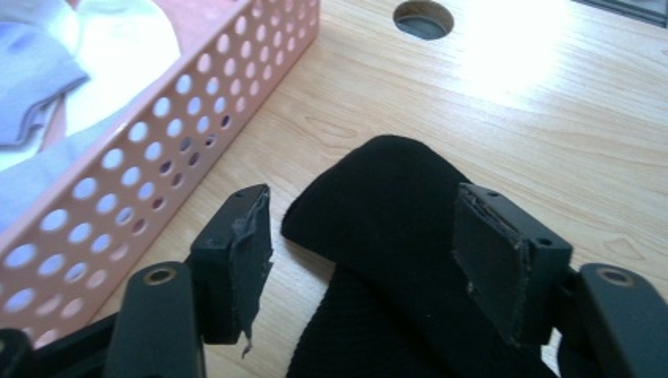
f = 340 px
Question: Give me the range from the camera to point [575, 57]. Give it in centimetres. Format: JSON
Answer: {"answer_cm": 26.0}

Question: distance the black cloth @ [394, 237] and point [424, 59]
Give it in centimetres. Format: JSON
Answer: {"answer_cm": 14.9}

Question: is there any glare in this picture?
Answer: yes, there's a bright patch of glare on the table near the top right.

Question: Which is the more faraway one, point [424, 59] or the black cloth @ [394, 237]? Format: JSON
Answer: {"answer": "point [424, 59]"}

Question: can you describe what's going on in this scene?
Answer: a gripper with two dark, worn-looking fingers is over a light wood-look table, with a folded black knit fabric item between them. to the left there's a pink basket with round holes holding some pale fabric items. a round hole in the tabletop is visible near the top.

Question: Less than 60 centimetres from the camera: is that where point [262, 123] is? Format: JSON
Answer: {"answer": true}

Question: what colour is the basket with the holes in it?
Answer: it's a soft pink.

